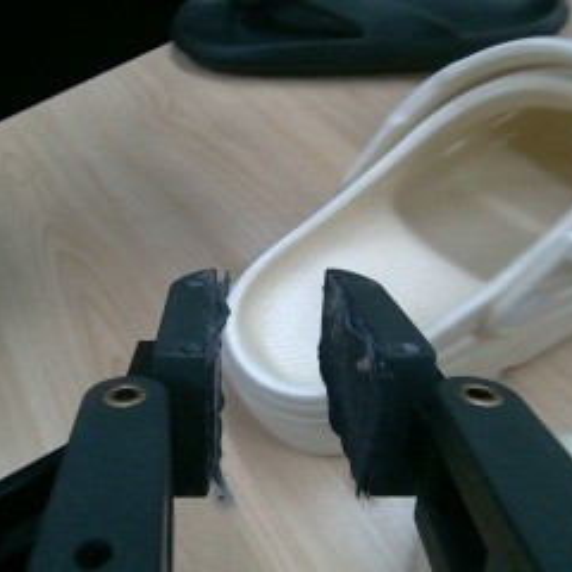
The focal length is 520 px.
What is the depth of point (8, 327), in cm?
28.5
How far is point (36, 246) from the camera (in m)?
0.320
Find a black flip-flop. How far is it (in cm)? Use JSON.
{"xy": [244, 36], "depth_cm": 39.0}
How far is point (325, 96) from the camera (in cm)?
36.0
